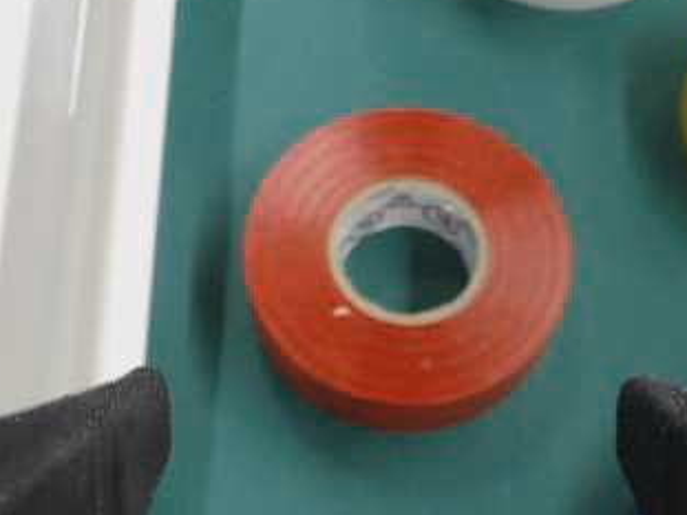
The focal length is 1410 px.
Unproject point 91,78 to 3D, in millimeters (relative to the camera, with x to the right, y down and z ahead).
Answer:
(-63, -44, 354)

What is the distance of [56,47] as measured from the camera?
360 mm

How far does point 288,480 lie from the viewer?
0.31 metres

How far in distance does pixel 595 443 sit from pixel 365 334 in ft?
0.20

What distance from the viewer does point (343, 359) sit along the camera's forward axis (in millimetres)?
307

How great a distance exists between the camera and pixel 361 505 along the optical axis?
31.1 centimetres

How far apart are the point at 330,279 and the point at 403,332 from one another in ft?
0.07

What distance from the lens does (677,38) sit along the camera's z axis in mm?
369

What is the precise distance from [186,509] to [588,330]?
103 millimetres

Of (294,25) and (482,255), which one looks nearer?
(482,255)

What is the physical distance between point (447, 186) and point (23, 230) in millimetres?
101

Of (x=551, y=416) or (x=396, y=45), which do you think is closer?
(x=551, y=416)

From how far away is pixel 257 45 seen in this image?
36.4 cm

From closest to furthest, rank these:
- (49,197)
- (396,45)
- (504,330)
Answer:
(504,330) → (49,197) → (396,45)

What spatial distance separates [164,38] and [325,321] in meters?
0.07

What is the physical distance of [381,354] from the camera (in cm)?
30.8

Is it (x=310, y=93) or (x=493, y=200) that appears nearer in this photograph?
(x=493, y=200)

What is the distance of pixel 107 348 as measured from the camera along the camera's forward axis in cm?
28.3

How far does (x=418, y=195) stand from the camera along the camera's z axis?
0.33m

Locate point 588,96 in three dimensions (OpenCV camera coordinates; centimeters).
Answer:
(6.3, -4.1, 36.1)

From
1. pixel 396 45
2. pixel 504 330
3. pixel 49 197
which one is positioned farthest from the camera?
pixel 396 45

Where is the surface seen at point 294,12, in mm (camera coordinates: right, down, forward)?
(-13, -63, 369)

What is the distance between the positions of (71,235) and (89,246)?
0.050 ft
